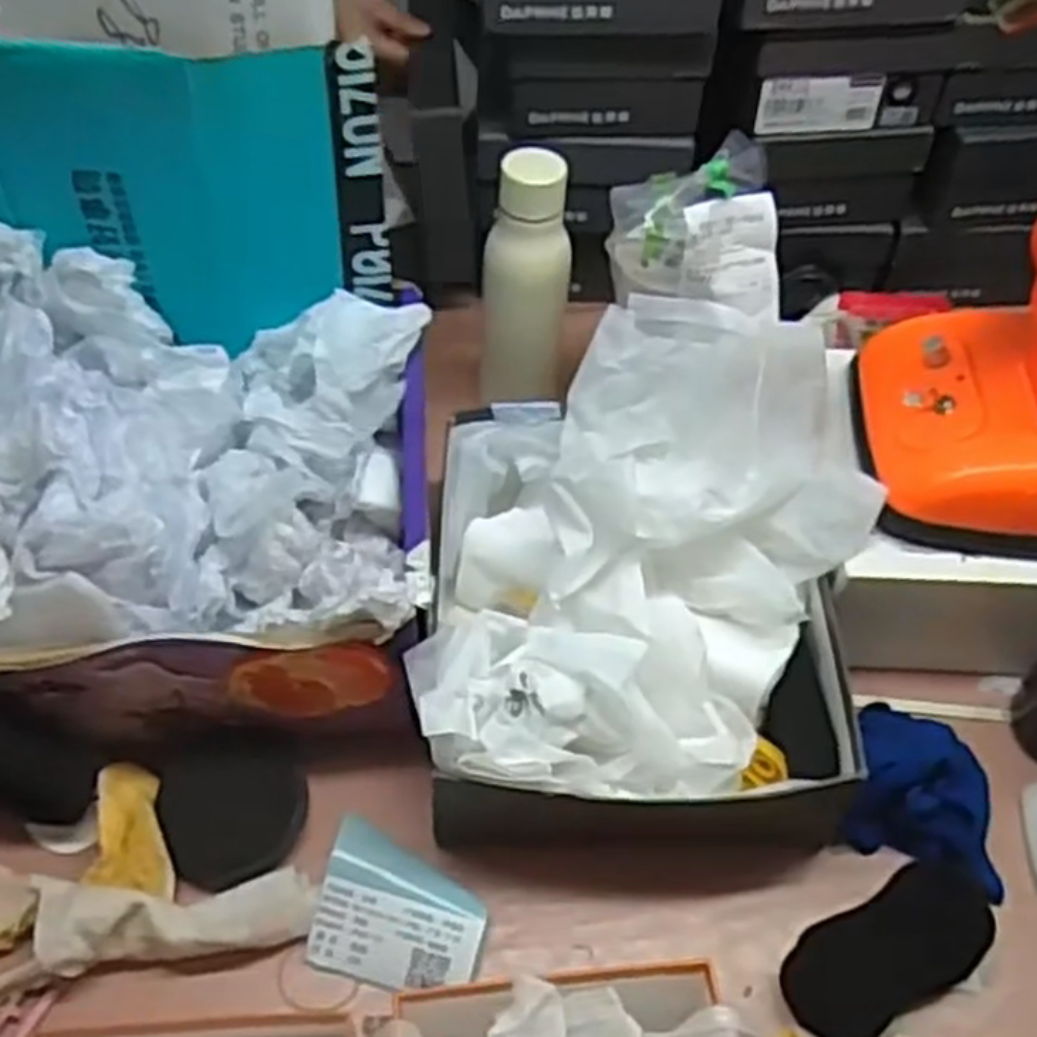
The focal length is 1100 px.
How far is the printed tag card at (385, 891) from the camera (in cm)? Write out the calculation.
Opposite edges: (321, 885), (485, 935)
Real size ≈ 10.2 cm
Size in pixels = √((485 - 321)² + (935 - 885)²) = 171 px
Depth = focal length · real size / size in pixels = 1100 · 10.2 / 171 = 65.6 cm
